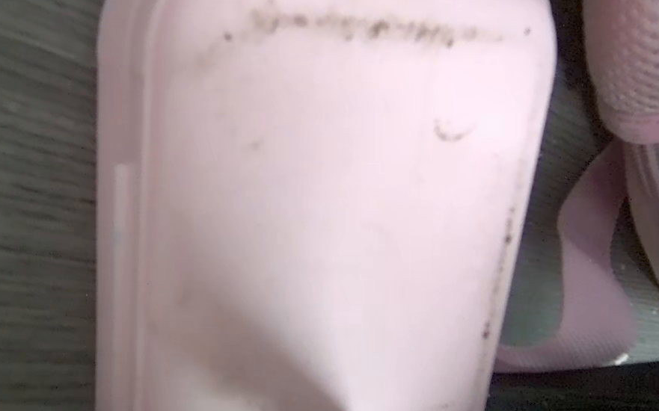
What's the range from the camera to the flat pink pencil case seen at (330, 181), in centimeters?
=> 7.8cm
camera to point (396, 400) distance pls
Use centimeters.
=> 10.2cm
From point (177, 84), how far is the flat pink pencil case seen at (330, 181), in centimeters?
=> 2.8cm
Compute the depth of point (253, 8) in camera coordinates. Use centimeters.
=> 6.2cm
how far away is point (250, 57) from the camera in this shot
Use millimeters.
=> 64mm
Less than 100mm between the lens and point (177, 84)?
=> yes
